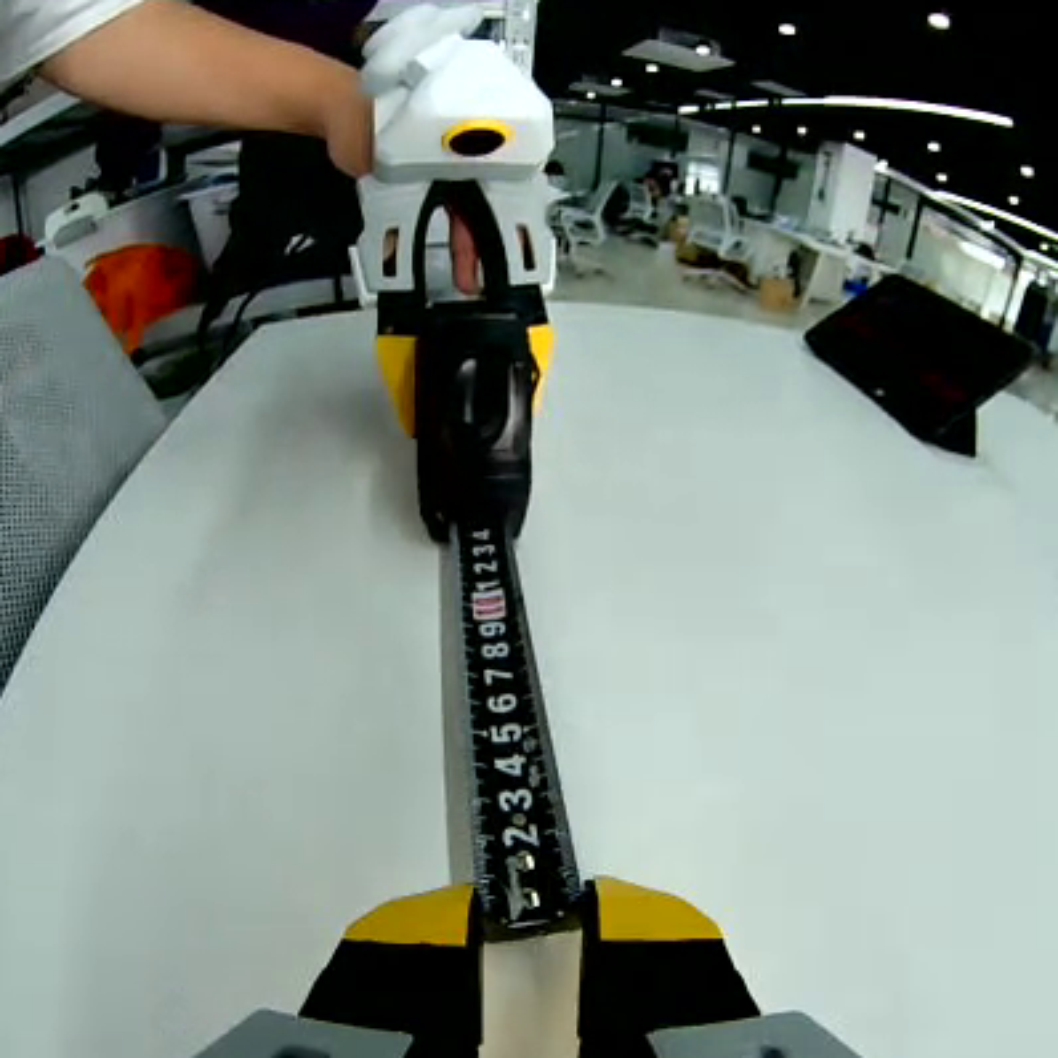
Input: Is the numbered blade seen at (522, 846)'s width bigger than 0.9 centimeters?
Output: yep
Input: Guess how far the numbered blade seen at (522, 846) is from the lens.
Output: The z-distance from the camera to the numbered blade seen at (522, 846) is 4.6 inches.
